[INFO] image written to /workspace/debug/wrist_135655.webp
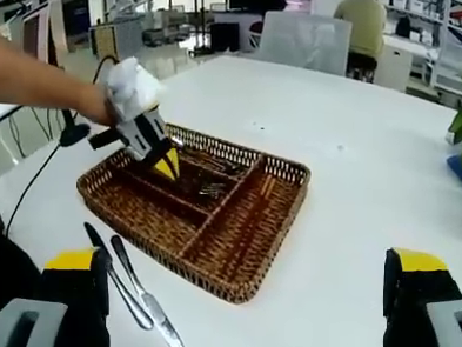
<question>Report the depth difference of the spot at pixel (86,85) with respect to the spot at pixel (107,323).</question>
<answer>8.6 cm</answer>
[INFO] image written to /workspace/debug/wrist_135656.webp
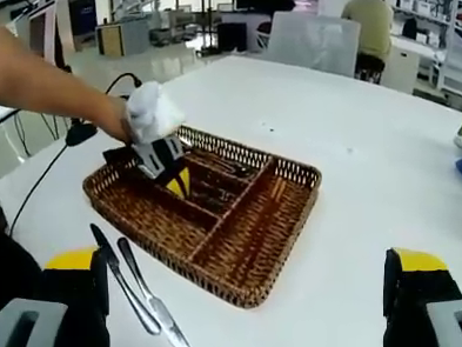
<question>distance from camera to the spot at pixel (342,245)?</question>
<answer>35.9 cm</answer>
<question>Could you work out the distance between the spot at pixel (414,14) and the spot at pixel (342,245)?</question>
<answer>499.0 cm</answer>
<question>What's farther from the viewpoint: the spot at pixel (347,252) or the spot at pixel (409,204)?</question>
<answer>the spot at pixel (409,204)</answer>
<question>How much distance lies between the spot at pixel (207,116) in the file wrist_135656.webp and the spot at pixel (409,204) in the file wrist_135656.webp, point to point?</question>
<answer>54.7 cm</answer>
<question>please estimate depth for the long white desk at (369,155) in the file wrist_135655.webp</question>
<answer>54.0 cm</answer>
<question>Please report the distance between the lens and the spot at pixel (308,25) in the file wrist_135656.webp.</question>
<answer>100.1 cm</answer>
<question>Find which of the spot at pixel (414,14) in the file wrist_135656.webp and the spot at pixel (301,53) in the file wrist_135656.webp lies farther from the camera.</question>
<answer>the spot at pixel (414,14) in the file wrist_135656.webp</answer>
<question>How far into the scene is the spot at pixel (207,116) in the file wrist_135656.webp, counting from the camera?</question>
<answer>66.4 cm</answer>
